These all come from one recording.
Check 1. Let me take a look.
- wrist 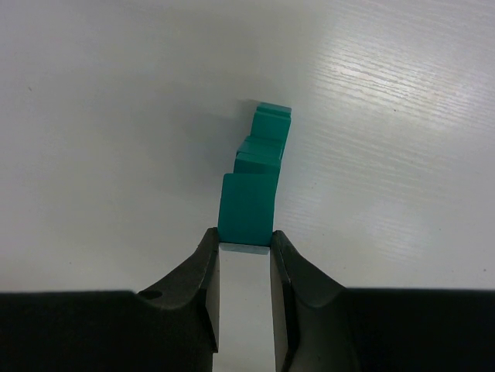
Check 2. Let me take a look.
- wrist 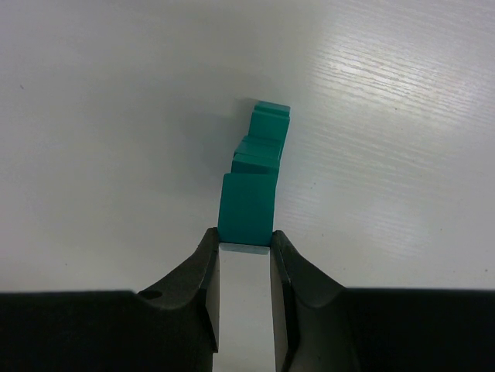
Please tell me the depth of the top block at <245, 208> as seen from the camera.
I'd estimate 0.144 metres.
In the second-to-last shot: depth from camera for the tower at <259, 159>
I'd estimate 0.167 metres.
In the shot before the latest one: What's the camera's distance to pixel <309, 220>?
I'd say 0.268 metres.
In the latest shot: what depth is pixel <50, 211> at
0.298 metres, roughly.
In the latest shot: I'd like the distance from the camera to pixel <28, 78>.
Roughly 0.246 metres.
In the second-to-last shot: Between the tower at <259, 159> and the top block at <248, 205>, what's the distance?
approx 0.034 metres
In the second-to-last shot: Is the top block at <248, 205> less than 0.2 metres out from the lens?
Yes
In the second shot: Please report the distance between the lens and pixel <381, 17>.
About 0.197 metres.
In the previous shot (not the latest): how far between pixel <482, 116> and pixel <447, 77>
Somewhere around 0.039 metres.
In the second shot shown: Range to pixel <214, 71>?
About 0.225 metres.
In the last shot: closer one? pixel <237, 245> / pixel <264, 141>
Pixel <237, 245> sits closer.
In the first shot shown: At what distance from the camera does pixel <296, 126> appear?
Maybe 0.238 metres.
